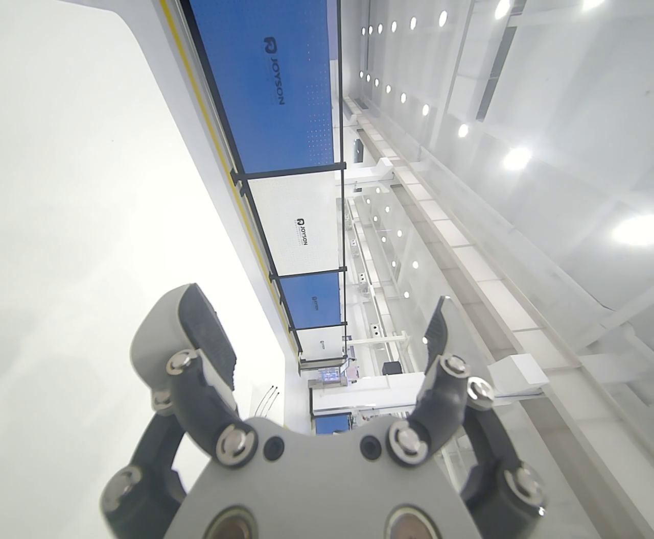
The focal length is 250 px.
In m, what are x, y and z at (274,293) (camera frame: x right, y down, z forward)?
(-0.597, 0.109, 2.809)

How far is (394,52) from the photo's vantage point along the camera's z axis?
5781mm

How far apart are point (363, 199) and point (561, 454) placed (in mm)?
6707

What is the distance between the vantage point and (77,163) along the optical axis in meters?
0.206

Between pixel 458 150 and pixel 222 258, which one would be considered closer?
pixel 222 258

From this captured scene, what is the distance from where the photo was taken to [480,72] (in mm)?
3597

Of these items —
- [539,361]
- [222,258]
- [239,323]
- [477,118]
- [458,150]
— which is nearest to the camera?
[222,258]

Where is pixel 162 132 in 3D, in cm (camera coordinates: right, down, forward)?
(-23.3, -22.1, 32.9)

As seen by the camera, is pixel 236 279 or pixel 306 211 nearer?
pixel 236 279

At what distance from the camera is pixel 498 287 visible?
3585mm

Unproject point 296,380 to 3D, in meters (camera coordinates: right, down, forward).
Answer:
(-0.412, 1.491, 3.584)

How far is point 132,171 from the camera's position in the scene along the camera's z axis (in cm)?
27.1

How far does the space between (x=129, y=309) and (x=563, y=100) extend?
173.97 inches

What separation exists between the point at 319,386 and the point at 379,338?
2.041 metres

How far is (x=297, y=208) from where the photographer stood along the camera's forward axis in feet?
6.850

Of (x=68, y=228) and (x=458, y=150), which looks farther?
(x=458, y=150)

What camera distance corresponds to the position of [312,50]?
1.498 m

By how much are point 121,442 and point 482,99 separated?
5435 millimetres

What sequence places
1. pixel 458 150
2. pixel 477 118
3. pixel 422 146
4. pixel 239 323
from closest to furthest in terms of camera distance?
pixel 239 323 → pixel 477 118 → pixel 458 150 → pixel 422 146

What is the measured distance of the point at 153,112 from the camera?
31.6 cm

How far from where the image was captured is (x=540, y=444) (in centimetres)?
289.7

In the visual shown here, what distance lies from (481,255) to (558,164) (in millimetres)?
1570

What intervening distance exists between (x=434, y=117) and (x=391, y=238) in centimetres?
287.0
